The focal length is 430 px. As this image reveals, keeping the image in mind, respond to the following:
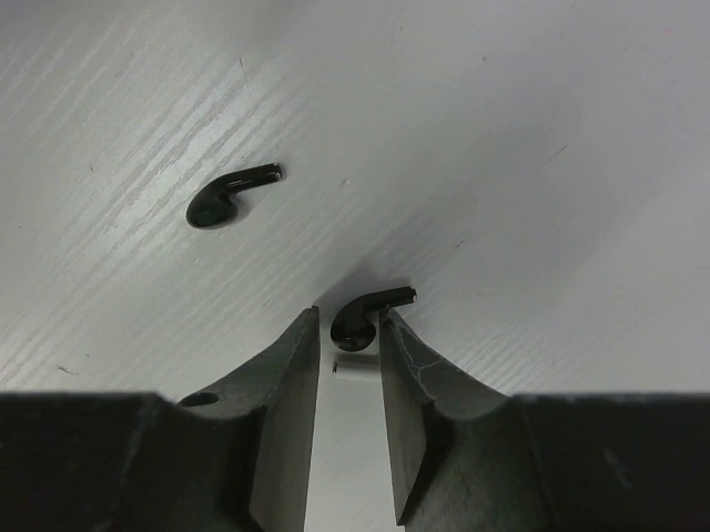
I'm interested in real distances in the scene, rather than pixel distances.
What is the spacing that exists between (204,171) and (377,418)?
108mm

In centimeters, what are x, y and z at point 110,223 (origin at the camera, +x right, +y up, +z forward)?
(-8.1, 1.5, 14.2)

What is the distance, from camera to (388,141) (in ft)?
0.453

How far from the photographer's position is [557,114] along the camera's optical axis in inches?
5.42

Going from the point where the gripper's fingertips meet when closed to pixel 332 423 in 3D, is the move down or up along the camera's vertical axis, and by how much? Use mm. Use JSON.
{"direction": "down", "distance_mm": 43}

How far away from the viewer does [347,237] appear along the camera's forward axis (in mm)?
146

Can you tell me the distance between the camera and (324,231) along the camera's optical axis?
0.145 meters

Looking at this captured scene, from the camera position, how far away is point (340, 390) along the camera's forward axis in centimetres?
16.1

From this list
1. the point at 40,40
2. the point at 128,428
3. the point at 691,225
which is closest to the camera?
the point at 128,428

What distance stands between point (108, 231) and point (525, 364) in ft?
0.505

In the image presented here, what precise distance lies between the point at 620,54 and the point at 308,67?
9.7 cm

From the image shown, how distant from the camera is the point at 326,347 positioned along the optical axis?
0.509ft

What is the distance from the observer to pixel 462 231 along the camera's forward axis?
5.77 inches

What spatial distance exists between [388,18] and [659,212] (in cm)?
11.1

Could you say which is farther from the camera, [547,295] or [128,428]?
[547,295]

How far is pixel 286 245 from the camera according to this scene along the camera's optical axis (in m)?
0.146

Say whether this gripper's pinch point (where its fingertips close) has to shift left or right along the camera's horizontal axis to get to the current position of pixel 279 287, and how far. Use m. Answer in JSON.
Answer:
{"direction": "left", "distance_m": 0.024}

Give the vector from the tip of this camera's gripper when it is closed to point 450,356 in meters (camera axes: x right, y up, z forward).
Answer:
(0.037, -0.016, 0.009)

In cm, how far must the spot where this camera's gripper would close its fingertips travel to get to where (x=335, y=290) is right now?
1.0

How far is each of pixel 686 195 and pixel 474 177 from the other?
0.074 meters

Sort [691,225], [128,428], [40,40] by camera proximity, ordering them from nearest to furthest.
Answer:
[128,428], [40,40], [691,225]

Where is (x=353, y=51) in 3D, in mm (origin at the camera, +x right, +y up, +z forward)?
(0, 66, 131)

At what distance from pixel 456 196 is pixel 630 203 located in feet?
0.198

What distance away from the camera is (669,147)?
0.465 feet

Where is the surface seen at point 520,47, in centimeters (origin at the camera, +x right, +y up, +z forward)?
(5.1, 6.8, 13.2)

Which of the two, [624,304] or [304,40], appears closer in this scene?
[304,40]
